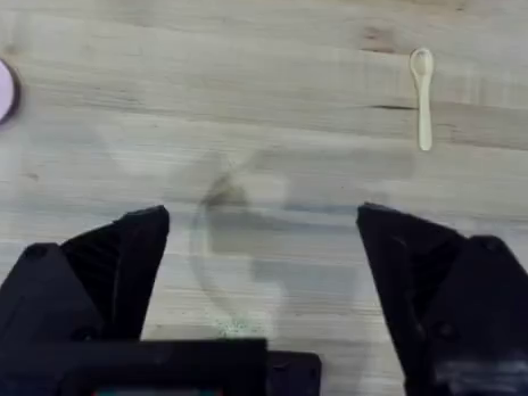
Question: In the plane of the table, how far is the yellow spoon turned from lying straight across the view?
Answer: 90°

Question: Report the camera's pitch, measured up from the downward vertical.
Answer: 6°

